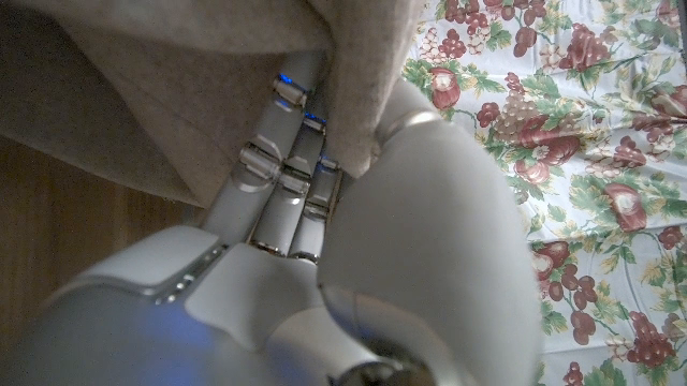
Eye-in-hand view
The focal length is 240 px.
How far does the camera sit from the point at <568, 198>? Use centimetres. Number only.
48.4
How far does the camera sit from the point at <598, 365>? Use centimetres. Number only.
45.0
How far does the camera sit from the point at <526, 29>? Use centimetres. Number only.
51.4
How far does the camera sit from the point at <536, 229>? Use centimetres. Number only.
47.1
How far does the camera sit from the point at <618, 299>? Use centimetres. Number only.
46.5
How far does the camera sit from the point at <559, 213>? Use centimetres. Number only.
47.5
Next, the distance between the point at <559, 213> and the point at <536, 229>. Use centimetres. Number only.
5.9
